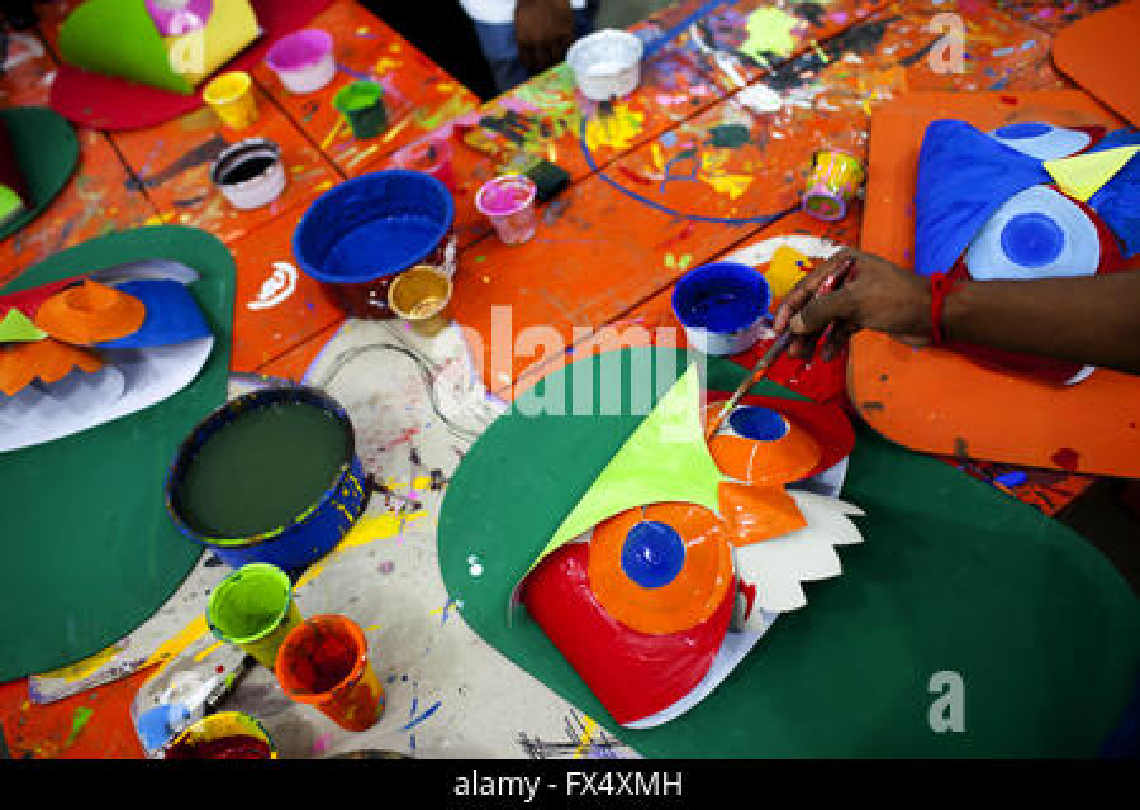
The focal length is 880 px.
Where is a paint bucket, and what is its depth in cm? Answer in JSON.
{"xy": [269, 479], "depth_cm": 69.3}
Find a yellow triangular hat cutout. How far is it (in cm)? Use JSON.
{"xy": [652, 467], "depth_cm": 63.9}
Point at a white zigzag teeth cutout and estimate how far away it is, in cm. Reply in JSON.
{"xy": [799, 553], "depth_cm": 59.2}
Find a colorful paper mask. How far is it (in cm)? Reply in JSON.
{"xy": [690, 550], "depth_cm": 59.5}
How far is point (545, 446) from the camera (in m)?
0.726
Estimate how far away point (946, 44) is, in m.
0.928
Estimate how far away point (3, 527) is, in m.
0.755
